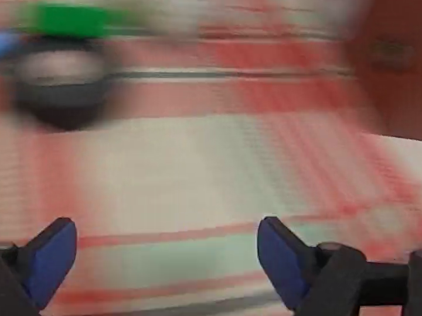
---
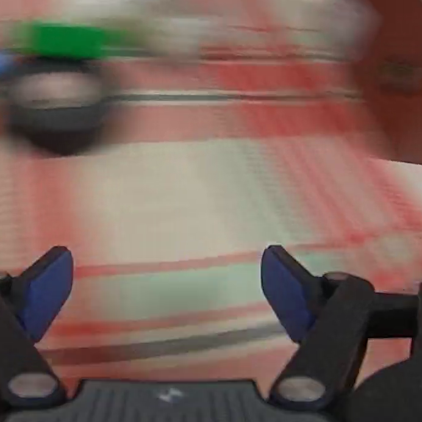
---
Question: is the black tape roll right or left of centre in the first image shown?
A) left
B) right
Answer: A) left

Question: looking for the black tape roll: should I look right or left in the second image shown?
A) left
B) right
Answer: A) left

